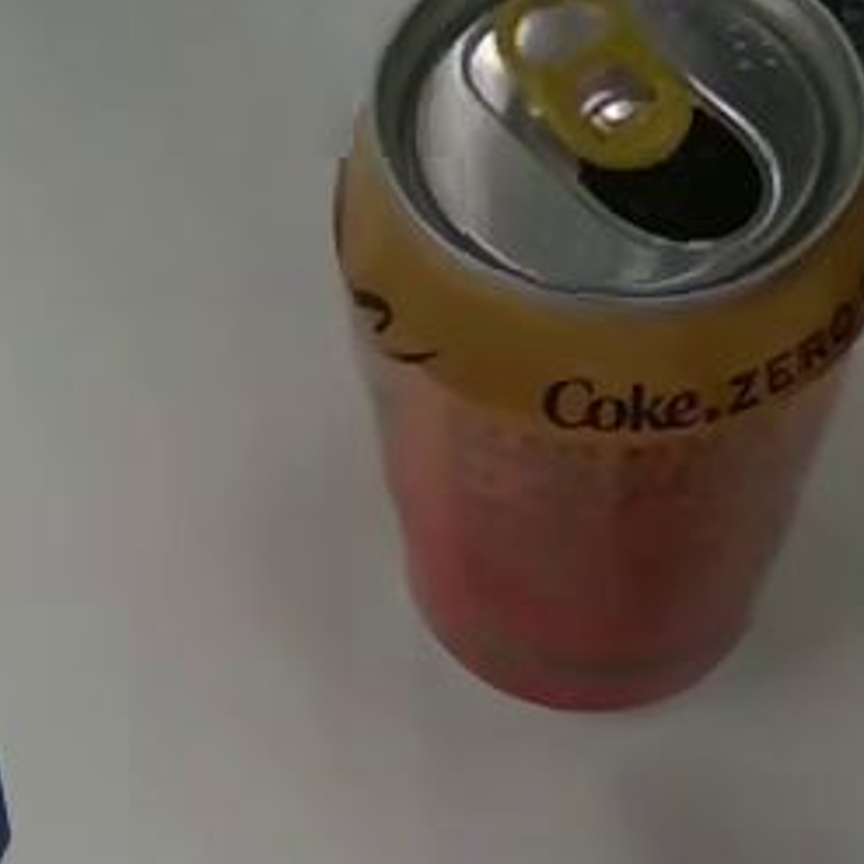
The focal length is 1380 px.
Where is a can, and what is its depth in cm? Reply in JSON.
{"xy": [610, 348], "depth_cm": 14.1}
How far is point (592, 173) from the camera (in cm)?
14.9
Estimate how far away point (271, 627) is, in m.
0.254
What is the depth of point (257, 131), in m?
0.314
